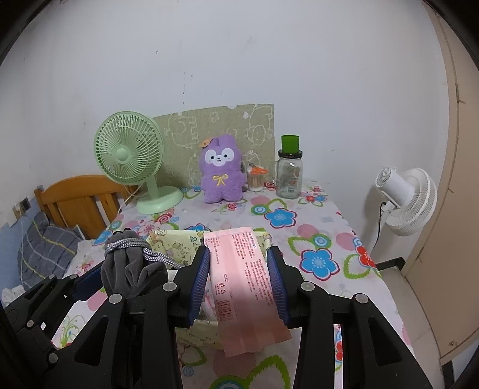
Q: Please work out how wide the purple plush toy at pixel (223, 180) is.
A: 4.9 in
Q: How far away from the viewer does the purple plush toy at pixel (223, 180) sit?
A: 21.7 in
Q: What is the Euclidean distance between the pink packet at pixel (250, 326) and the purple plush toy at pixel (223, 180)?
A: 19.0 in
